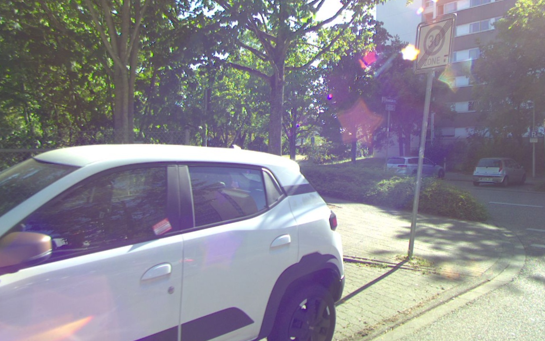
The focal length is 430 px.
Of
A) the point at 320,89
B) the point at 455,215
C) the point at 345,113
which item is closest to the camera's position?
the point at 455,215

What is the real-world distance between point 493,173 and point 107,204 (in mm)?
22620

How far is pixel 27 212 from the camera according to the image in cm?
297

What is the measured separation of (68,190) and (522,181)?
1051 inches

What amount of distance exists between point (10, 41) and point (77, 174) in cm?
585

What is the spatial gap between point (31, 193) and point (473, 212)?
9.80 m

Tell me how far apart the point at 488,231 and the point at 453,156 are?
3408 centimetres

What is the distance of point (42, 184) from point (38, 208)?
100cm

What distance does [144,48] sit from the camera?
731 cm

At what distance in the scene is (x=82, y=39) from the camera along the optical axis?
6.24m

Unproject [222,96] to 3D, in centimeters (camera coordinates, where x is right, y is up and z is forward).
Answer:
(-576, 825, 4936)

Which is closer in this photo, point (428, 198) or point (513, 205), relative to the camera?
point (428, 198)

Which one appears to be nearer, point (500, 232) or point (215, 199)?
point (215, 199)

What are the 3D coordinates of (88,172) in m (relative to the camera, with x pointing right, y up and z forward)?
(-0.94, -0.01, 2.18)

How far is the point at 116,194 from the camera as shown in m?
2.79

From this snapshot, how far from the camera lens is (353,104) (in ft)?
130

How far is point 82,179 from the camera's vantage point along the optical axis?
2155 mm

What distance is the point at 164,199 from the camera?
3599mm

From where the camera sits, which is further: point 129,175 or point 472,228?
point 472,228

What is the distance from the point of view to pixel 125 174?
226 centimetres

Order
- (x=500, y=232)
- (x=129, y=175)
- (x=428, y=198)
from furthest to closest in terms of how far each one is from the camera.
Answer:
(x=428, y=198) → (x=500, y=232) → (x=129, y=175)

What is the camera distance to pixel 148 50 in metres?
7.23

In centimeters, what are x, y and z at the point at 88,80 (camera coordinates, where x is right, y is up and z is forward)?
(-288, 135, 661)
